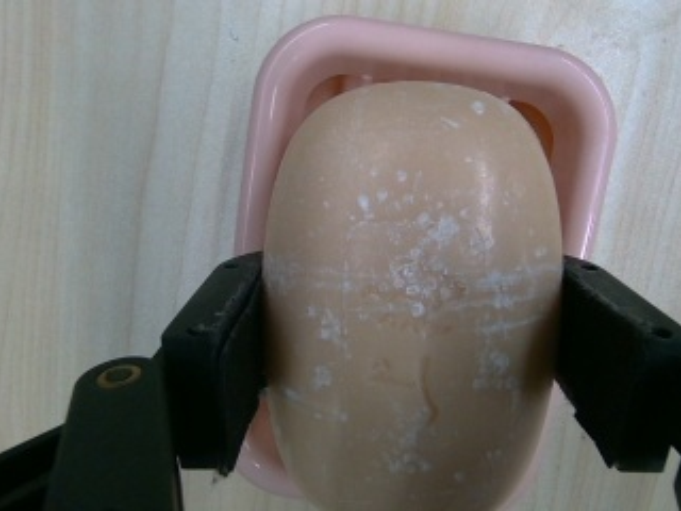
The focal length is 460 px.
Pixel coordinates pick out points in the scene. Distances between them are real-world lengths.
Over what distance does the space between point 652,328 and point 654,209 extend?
87 millimetres

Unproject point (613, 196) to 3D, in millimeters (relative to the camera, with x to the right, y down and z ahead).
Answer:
(82, -18, 133)

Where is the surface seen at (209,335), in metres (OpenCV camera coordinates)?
(-0.019, 0.012, 0.068)

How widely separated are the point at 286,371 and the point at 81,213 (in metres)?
0.100

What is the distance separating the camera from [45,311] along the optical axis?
152mm

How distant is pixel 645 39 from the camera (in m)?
0.125

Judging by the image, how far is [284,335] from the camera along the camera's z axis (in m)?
0.080

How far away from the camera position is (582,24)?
0.126 m

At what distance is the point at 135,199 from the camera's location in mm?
143

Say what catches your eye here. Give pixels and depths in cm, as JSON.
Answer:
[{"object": "pink soap dish", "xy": [424, 41], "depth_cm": 10.1}]

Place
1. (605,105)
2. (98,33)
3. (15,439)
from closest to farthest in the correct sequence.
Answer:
1. (605,105)
2. (98,33)
3. (15,439)

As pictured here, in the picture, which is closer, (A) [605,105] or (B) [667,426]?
(B) [667,426]

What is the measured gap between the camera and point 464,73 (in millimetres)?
103

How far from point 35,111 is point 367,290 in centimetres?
12.5

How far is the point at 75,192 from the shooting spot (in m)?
0.144

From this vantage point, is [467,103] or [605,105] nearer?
[467,103]

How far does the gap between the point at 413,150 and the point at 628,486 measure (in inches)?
5.91

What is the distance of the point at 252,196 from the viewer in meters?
0.108
